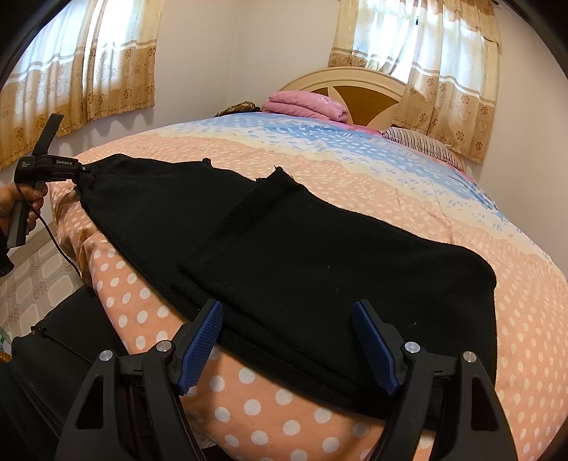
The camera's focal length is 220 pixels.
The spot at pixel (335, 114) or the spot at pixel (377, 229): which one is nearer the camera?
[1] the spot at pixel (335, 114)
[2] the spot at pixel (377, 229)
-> 2
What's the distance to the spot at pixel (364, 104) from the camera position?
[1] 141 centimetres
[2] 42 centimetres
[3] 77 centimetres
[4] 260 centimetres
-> 1
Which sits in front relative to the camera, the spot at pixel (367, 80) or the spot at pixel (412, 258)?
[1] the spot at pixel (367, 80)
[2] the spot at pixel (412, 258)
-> 2
